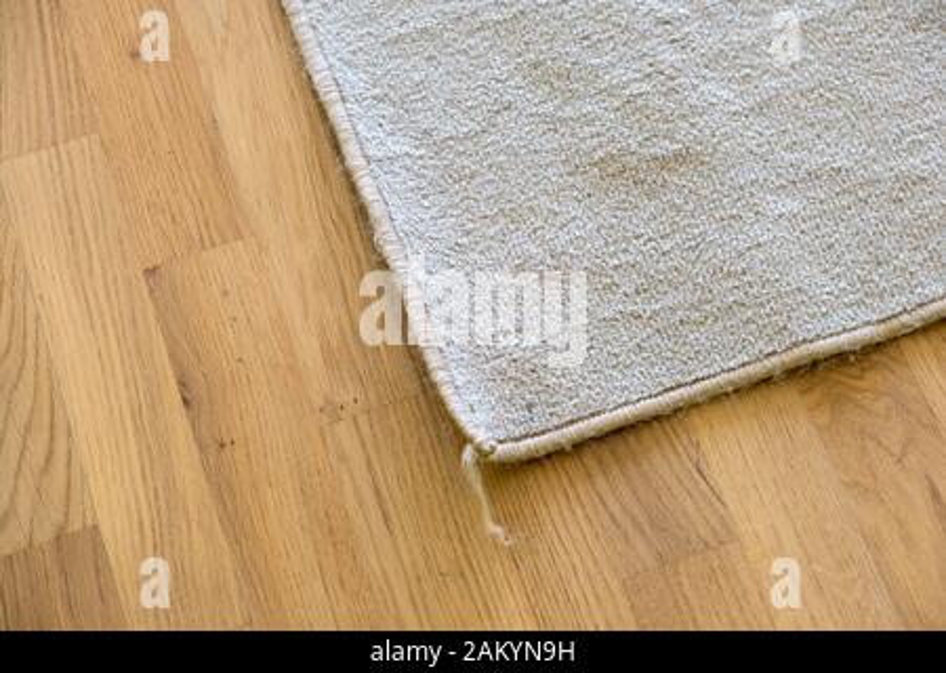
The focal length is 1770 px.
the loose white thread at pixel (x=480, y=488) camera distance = 42.4 in
